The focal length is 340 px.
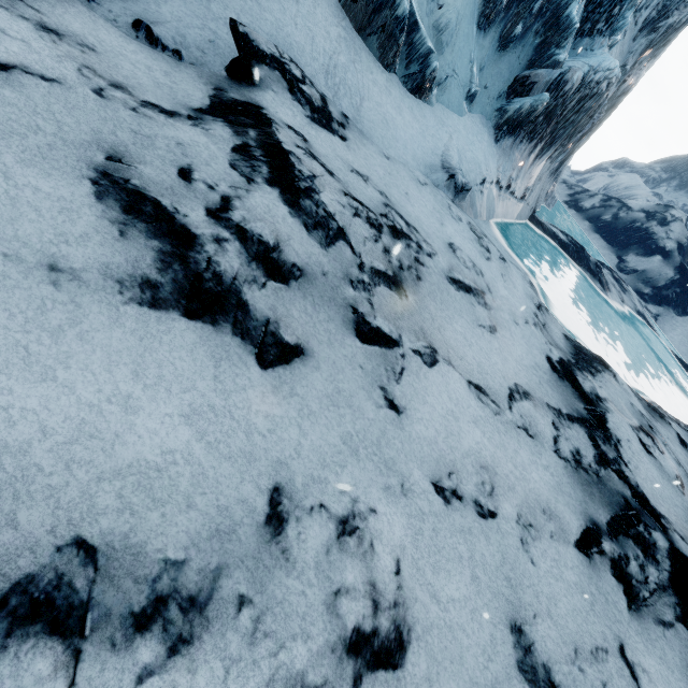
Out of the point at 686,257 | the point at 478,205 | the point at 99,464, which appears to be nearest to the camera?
the point at 99,464

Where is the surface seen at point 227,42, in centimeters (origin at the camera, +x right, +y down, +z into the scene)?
(-208, -538, 614)

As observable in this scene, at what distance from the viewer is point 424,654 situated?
2.94 meters

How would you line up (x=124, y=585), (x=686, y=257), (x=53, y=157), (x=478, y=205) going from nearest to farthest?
(x=124, y=585) → (x=53, y=157) → (x=478, y=205) → (x=686, y=257)

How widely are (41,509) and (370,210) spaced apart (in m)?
5.60

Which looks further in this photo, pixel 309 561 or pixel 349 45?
pixel 349 45

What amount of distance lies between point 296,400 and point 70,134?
11.6 ft

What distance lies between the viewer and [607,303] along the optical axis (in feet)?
67.1

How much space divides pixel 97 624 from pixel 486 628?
3.41 metres

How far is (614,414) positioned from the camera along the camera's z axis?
24.9 ft

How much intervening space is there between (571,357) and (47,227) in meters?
10.6

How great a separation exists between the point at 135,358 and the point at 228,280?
48.0 inches

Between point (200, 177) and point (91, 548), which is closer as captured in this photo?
point (91, 548)

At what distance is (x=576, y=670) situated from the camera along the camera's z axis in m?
3.62

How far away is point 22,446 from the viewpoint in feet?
7.18

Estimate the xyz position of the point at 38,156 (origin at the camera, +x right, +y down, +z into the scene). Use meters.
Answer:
(-2.86, -1.76, 3.22)

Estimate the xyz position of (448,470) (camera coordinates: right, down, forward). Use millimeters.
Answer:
(1268, 1528, 4160)

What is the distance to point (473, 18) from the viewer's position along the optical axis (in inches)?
441

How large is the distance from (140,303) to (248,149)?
293 centimetres

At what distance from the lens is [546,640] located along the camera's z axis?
12.0 feet

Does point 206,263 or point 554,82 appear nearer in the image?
point 206,263

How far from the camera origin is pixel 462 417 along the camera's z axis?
4.85 metres

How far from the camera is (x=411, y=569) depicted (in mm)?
3248
